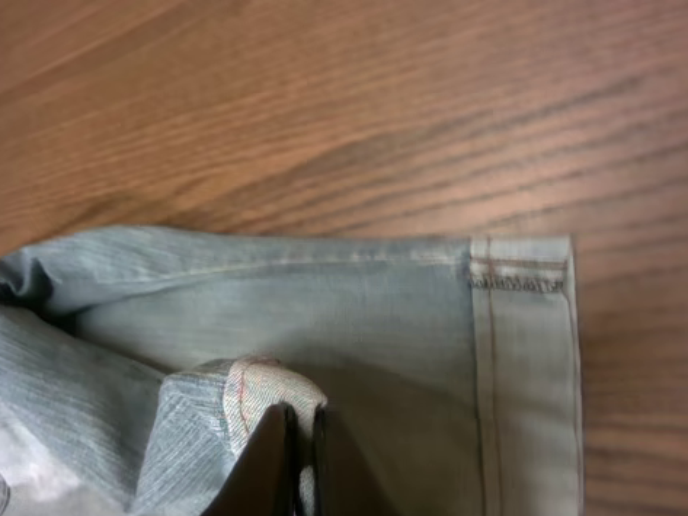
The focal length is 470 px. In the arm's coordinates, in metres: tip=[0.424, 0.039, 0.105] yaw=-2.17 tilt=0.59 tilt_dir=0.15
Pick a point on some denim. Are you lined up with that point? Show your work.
Denim: pixel (60, 390)
Spot straight below the gripper: (413, 343)
Gap right in the picture ≈ -0.163 m
Gap up in the picture ≈ -0.031 m
Picture right, in the arm's axes = (cos(yaw), sin(yaw)) = (cos(-2.17), sin(-2.17)) = (-0.564, -0.826)
Picture up, in the arm's axes = (-sin(yaw), cos(yaw)) = (0.826, -0.564)
Move = gap right × picture right + gap up × picture up = -0.163 × (-0.564, -0.826) + (-0.031) × (0.826, -0.564) = (0.066, 0.152) m
Goal = tip + move = (0.424, 0.039) + (0.066, 0.152) = (0.490, 0.191) m
Distance to move = √(0.066² + 0.152²) = 0.166 m
Lined up (within 0.02 m)? 0.166 ≥ 0.02, so no
